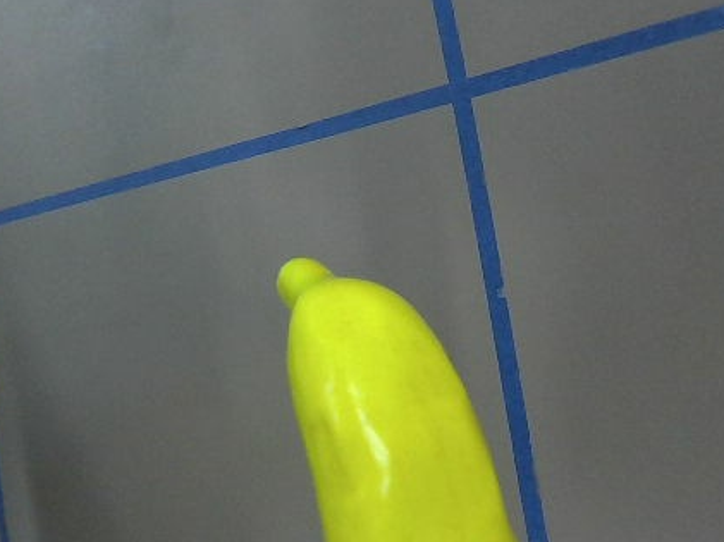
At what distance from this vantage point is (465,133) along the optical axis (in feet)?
1.304

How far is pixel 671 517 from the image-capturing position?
1.207ft

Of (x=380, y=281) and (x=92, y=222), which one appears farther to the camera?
(x=92, y=222)

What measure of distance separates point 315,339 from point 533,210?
9.46 inches

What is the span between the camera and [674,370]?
361 millimetres

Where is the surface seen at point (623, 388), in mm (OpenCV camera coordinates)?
(121, 54, 373)

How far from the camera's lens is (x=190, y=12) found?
47.2cm

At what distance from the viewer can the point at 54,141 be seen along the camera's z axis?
53.5cm

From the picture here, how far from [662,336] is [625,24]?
14.3cm

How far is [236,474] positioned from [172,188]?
0.178m

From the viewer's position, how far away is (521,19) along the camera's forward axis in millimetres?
379

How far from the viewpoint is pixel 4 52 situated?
55.1 cm

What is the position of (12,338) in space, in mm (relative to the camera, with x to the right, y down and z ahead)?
(-249, 48, 570)

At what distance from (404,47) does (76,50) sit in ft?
0.788

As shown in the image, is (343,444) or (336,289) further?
(336,289)

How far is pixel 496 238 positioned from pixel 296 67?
150 millimetres

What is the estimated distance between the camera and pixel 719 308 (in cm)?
35.0

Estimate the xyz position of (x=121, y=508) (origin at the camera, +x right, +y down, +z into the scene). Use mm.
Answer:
(-158, 156, 532)

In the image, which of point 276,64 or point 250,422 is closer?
point 276,64

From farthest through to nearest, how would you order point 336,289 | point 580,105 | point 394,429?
point 580,105, point 336,289, point 394,429

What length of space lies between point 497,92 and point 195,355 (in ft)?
0.799

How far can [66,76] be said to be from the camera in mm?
524

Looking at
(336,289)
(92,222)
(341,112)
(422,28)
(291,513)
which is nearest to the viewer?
(336,289)
